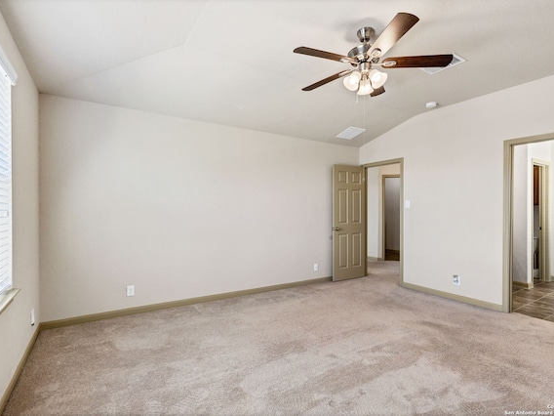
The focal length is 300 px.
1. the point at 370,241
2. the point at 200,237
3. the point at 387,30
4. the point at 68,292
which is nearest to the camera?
the point at 387,30

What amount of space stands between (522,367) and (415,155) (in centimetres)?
317

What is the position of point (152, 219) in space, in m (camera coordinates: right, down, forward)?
(-1.55, 0.14, 3.77)

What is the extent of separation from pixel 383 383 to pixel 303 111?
3278 mm

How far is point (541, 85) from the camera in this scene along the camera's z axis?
346 cm

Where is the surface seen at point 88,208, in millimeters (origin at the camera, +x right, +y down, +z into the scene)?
(-2127, 6, 3410)

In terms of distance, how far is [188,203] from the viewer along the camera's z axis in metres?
4.02

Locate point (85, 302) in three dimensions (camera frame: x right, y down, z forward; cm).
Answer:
(-215, 106, 340)

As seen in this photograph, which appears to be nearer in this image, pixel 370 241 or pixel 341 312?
pixel 341 312

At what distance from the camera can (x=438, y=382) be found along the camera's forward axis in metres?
2.27

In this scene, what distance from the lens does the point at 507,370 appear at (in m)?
2.44

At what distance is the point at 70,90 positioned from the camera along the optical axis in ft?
10.3

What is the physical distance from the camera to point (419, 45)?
2.79m

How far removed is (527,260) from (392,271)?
6.99 feet

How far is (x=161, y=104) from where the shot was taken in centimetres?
358

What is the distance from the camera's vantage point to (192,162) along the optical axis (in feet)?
13.3

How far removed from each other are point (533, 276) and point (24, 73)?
7478 millimetres

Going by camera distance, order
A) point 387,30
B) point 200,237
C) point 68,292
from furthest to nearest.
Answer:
point 200,237
point 68,292
point 387,30

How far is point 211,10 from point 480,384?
342 cm

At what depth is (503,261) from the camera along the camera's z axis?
150 inches

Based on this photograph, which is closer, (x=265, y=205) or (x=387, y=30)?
(x=387, y=30)

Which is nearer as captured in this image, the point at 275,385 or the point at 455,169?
the point at 275,385

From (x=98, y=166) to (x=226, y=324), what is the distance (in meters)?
2.31
